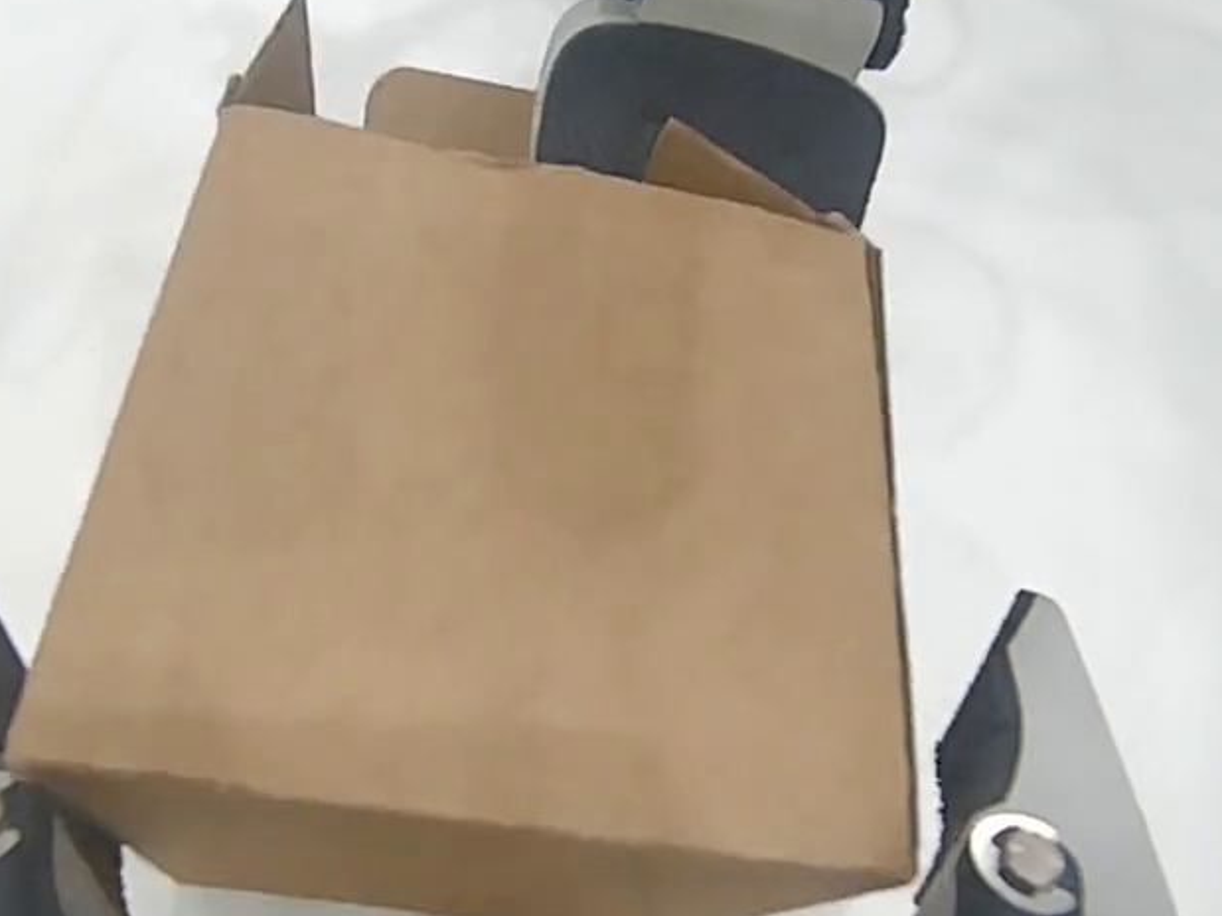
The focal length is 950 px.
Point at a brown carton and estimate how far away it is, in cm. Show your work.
Location: (476, 573)
Edge pixels: (126, 401), (902, 661)
Size in the image = √((902 - 126)² + (661 - 401)²) = 818 px
True size ≈ 8.0 cm
Depth = focal length × true size / size in the image = 950 × 8.0 / 818 = 9.3 cm
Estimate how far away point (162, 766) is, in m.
0.077
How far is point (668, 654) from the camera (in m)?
0.085
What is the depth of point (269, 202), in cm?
10.7
